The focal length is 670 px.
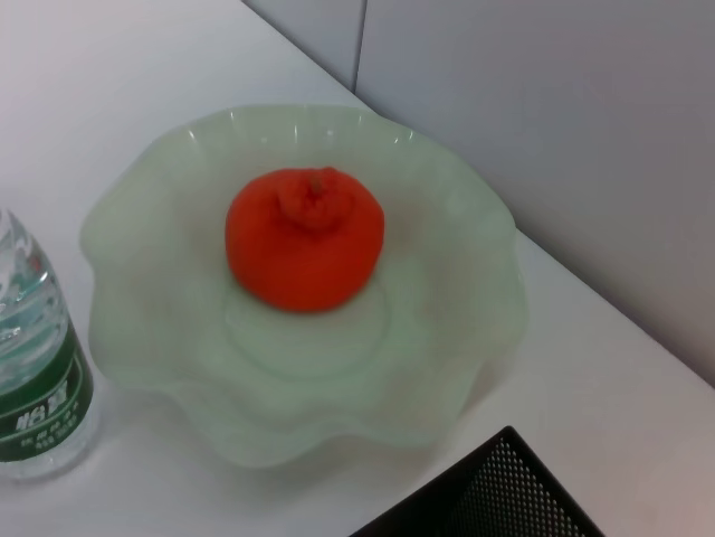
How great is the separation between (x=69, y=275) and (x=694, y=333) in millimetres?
350

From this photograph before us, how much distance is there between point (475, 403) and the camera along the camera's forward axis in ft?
1.171

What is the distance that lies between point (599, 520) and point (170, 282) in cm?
24.5

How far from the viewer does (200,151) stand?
380mm

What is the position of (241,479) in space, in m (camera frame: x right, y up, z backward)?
(-0.057, -0.097, -0.316)

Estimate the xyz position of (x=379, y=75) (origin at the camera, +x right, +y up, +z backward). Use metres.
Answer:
(0.010, 0.139, -0.482)

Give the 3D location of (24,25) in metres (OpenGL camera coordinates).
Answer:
(-0.253, 0.182, -0.506)

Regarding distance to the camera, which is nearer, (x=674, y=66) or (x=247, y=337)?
(x=674, y=66)

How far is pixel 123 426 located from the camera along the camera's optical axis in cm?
32.6

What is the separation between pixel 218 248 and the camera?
386 mm

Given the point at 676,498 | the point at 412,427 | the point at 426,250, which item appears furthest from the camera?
the point at 426,250

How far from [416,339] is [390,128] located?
128 millimetres

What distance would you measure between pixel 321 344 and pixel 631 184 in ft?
0.620

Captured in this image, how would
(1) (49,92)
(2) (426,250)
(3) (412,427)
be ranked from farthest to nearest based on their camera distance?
(1) (49,92) → (2) (426,250) → (3) (412,427)

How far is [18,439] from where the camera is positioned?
26.8 centimetres

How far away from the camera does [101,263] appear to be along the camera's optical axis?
1.042 ft

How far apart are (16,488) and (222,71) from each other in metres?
0.318

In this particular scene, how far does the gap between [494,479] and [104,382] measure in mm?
201

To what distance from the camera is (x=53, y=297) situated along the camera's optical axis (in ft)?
0.810

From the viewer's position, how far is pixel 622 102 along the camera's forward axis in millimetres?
349

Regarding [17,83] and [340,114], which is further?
[17,83]

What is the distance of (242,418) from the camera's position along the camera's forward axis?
0.329 metres

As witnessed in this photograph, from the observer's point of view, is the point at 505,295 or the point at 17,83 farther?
the point at 17,83
